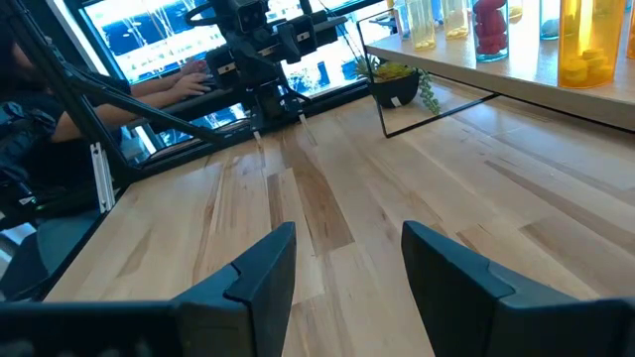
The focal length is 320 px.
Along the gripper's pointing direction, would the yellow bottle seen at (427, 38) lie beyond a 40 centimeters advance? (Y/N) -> N.
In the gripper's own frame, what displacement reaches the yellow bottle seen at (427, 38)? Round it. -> 9 centimeters right; 7 centimeters up; 26 centimeters forward.
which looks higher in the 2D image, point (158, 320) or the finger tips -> The finger tips.
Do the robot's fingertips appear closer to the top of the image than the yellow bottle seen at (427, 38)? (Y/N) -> N.
